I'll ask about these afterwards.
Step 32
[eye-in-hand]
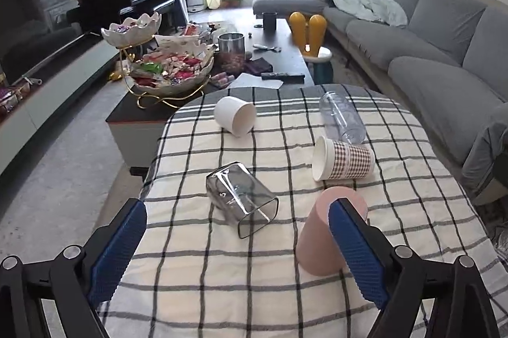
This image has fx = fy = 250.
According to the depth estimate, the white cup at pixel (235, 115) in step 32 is 18.0 inches from the camera.
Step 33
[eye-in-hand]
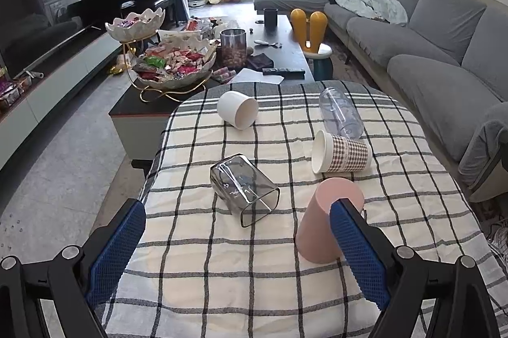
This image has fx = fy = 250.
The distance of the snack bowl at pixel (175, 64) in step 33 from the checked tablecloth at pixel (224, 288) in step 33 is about 27.2 inches.
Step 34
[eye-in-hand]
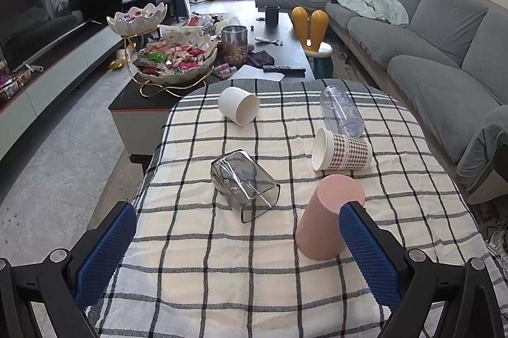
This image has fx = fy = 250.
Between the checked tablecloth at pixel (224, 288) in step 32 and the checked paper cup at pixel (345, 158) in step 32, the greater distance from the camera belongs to the checked paper cup.
